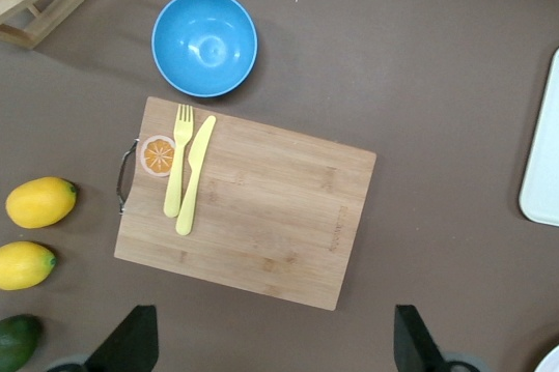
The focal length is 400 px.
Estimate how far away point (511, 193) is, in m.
0.58
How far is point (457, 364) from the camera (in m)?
0.11
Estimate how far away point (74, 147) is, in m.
0.57
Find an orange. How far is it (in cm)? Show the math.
Position in the image: (157, 152)
Edge pixels: (153, 174), (160, 134)
Apparent size = √((160 - 153)² + (174 - 134)²) = 41 px
Real size ≈ 5.7 cm
Depth = focal length · real size / apparent size = 400 · 5.7 / 41 = 55.6 cm
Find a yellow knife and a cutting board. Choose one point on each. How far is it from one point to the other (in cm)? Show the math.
Yellow knife: at (198, 149), depth ≈ 55.8 cm
Cutting board: at (281, 193), depth ≈ 56.7 cm
Offset across the image ≈ 13.0 cm
Depth offset = 56.7 - 55.8 = 0.9 cm
Total distance = √(offset across the image² + depth offset²) = √(13.0² + 0.9²) = 13.0 cm
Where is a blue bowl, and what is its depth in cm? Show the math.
Position in the image: (205, 37)
Edge pixels: (151, 43), (256, 43)
Apparent size = 256 - 151 = 105 px
Real size ≈ 13.3 cm
Depth = focal length · real size / apparent size = 400 · 13.3 / 105 = 50.7 cm
